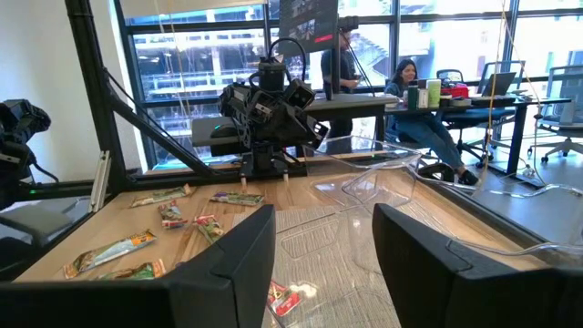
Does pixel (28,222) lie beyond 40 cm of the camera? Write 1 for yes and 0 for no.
1
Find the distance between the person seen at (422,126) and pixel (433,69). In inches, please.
About 48.7 in.
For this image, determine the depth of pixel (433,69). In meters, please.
About 3.563 m.
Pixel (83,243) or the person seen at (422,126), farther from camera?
The person seen at (422,126).
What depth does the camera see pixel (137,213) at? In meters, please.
About 0.601 m.
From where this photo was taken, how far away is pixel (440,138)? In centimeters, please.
About 272.6 cm.
